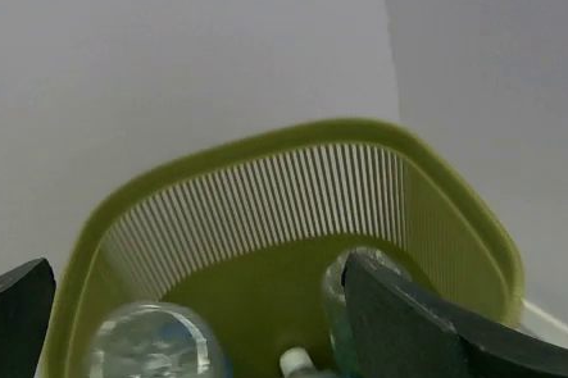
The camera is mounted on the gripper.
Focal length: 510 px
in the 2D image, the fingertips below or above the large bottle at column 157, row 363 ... Above
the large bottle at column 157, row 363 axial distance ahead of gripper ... 0.019 metres
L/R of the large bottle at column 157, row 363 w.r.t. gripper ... Left
